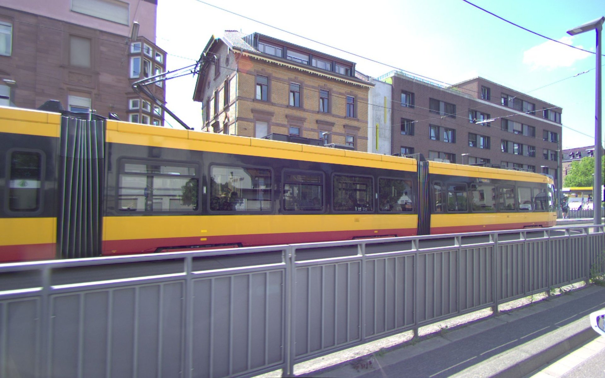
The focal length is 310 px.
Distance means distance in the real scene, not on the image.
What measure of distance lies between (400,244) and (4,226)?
34.5ft

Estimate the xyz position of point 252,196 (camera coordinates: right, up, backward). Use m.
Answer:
(-1.90, -0.16, -11.34)

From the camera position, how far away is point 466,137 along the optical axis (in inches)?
1568

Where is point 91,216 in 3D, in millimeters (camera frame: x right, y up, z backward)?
(-4743, -547, -6888)

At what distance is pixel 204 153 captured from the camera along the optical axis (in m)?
7.98

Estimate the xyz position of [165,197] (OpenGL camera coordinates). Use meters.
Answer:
(-3.66, -0.16, -8.14)

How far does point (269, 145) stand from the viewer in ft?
29.6

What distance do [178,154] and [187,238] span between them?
2022 millimetres

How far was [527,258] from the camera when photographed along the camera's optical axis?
437 cm

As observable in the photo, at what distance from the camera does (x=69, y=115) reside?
6.64 metres

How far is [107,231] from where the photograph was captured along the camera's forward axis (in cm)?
687

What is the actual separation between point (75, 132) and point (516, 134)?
53519 millimetres

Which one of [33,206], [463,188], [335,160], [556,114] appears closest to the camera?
[33,206]

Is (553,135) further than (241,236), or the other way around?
(553,135)

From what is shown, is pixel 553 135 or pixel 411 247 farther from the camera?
pixel 553 135

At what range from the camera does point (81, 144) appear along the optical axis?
675 cm

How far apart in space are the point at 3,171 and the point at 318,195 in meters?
7.30

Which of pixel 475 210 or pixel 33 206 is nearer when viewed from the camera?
pixel 33 206

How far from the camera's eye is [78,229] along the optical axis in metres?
6.70

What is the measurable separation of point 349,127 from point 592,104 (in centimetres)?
2414

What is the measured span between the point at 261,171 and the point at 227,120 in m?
15.7

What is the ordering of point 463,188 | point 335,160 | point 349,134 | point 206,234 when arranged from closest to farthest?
point 206,234 < point 335,160 < point 463,188 < point 349,134

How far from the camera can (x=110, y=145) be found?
696 cm
